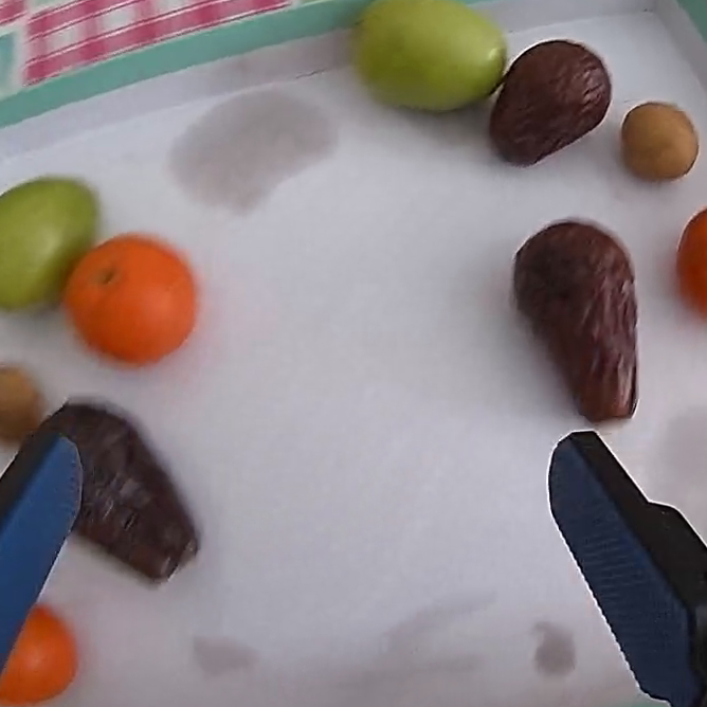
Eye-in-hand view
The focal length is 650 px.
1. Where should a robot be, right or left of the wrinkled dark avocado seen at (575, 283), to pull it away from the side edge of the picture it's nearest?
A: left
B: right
A: left
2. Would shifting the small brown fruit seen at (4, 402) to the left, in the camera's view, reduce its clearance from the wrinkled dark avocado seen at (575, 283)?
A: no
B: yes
A: no
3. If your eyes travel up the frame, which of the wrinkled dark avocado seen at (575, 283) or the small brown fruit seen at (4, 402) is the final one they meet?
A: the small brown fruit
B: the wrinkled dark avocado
B: the wrinkled dark avocado
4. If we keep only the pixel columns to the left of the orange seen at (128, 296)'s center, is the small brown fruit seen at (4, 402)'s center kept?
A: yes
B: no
A: yes
